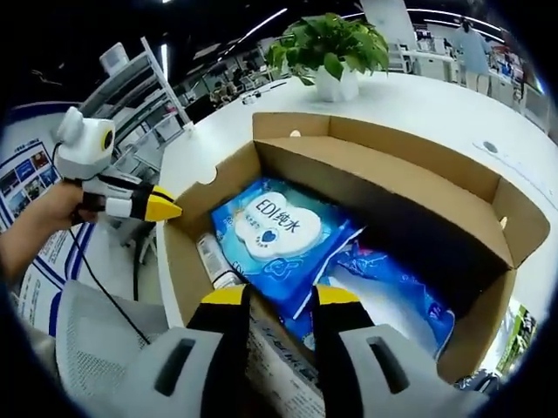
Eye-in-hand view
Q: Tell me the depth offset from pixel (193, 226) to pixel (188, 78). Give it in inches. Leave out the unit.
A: 160.0
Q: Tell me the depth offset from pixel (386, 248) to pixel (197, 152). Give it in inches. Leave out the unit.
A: 19.9
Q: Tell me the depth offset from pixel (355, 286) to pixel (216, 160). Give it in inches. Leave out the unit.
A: 14.7
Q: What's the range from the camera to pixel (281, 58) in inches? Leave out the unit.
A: 16.1
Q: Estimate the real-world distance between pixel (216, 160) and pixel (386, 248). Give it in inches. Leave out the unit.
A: 18.6
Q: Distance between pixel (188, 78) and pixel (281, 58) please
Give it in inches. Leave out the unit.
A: 238.7
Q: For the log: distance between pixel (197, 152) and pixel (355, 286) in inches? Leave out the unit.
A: 27.0
